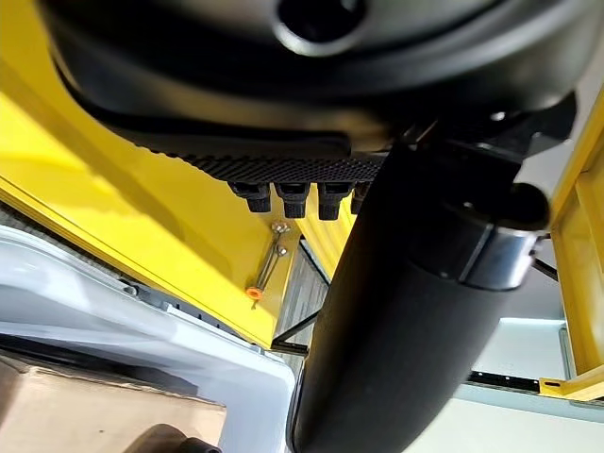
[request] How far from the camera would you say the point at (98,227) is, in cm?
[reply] 42.9 cm
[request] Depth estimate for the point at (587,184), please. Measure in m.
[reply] 0.512 m
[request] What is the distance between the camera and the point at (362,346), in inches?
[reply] 2.7 in
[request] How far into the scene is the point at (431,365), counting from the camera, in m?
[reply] 0.064 m
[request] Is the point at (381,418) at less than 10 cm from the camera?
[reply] yes
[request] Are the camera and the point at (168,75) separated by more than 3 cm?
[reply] yes
